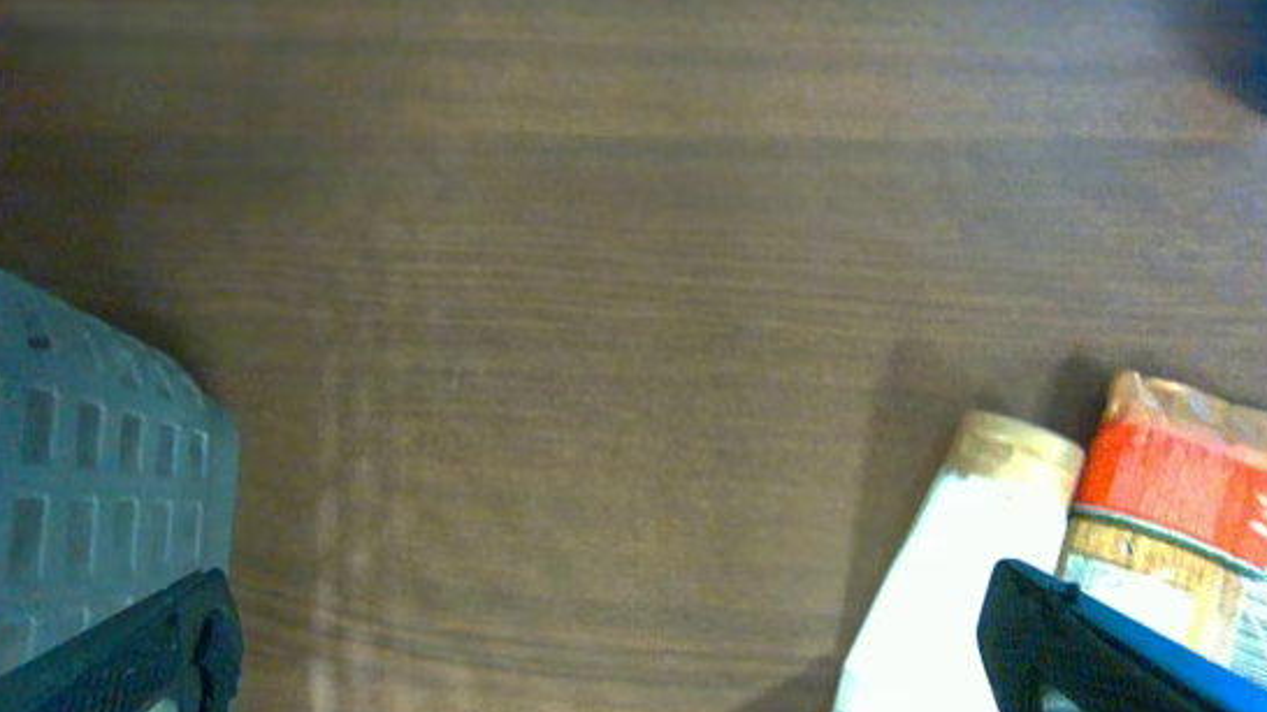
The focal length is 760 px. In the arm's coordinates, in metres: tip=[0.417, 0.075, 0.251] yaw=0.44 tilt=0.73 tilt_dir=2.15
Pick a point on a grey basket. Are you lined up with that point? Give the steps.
Grey basket: at (52, 444)
Spot straight below the gripper: (683, 562)
Offset right in the picture ≈ -0.199 m
Offset up in the picture ≈ 0.037 m
Picture right, in the arm's axes = (cos(yaw), sin(yaw)) = (cos(0.44), sin(0.44)) = (0.905, 0.426)
Picture up, in the arm's axes = (-sin(yaw), cos(yaw)) = (-0.426, 0.905)
Move = offset right × picture right + offset up × picture up = -0.199 × (0.905, 0.426) + 0.037 × (-0.426, 0.905) = (-0.196, -0.051) m
New position = tip + move = (0.417, 0.075) + (-0.196, -0.051) = (0.221, 0.024) m
Distance to move = √((-0.196)² + (-0.051)²) = 0.203 m
Lined up (within 0.02 m)? 0.203 ≥ 0.02, so no
